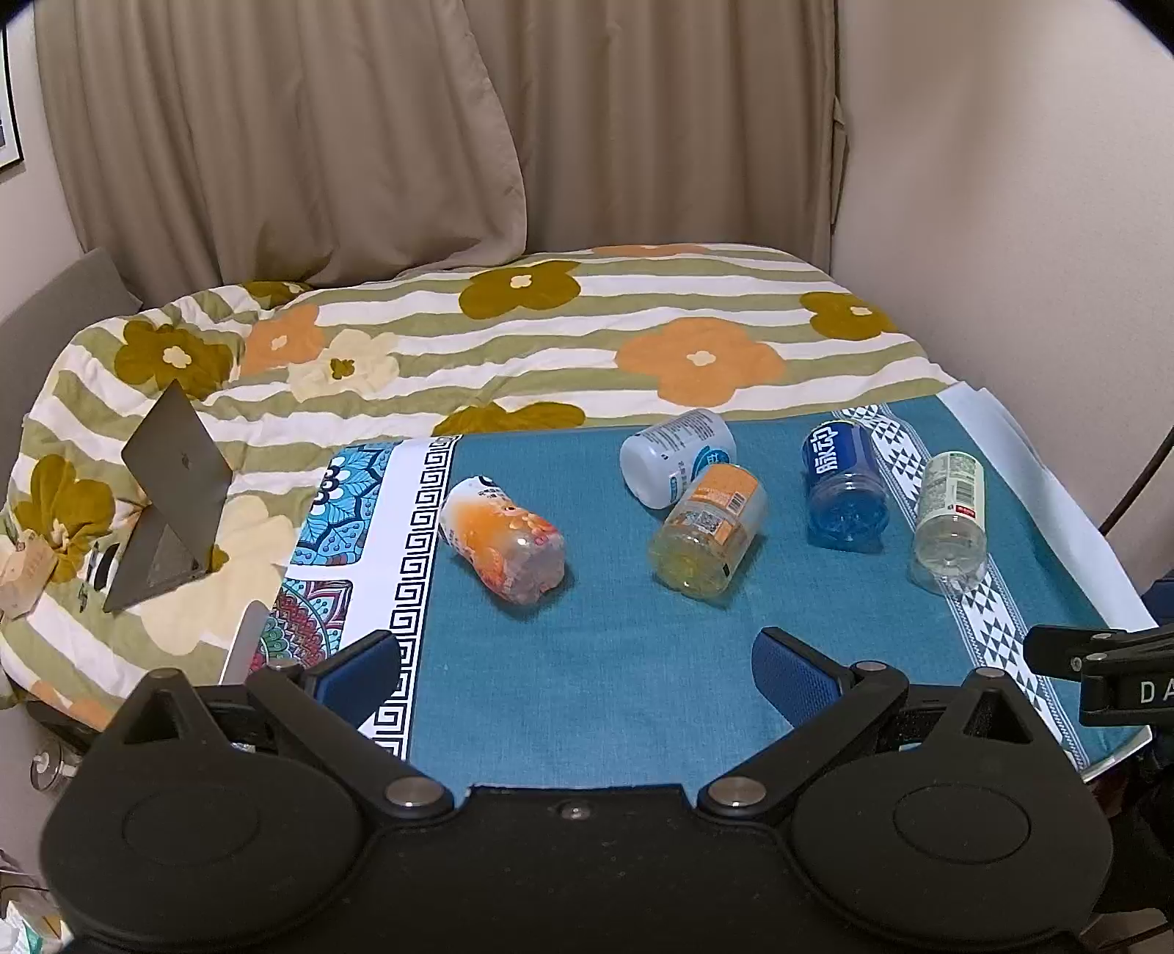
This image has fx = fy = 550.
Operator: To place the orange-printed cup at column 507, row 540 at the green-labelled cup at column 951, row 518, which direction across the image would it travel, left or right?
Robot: right
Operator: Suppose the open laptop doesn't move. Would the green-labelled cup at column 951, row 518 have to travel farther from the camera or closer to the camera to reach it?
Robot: farther
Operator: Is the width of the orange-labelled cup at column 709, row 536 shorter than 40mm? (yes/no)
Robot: no
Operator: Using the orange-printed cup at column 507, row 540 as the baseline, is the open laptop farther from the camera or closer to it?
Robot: farther
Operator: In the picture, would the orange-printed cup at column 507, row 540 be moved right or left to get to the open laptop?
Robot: left
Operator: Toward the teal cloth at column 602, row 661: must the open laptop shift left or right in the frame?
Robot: right
